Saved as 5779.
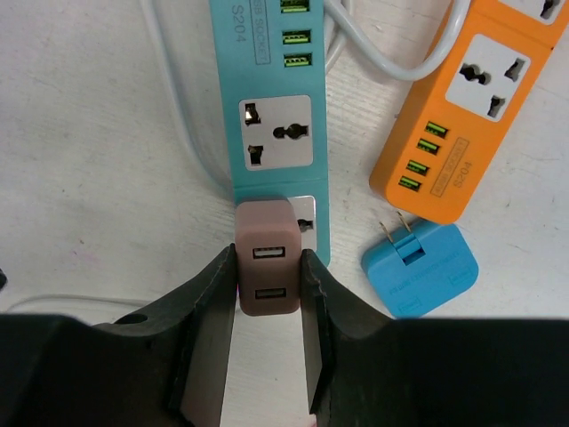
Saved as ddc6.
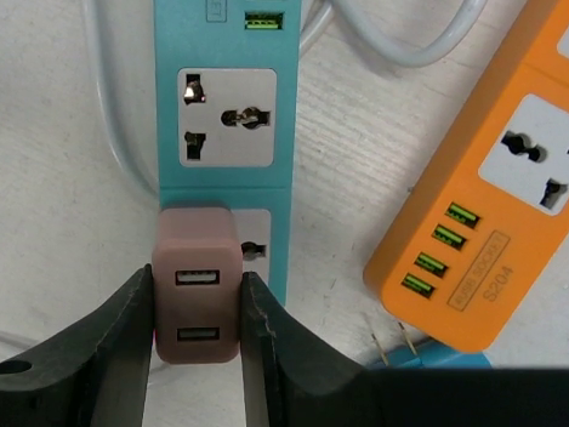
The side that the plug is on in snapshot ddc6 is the left.
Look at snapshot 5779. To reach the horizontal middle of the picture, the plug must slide left.
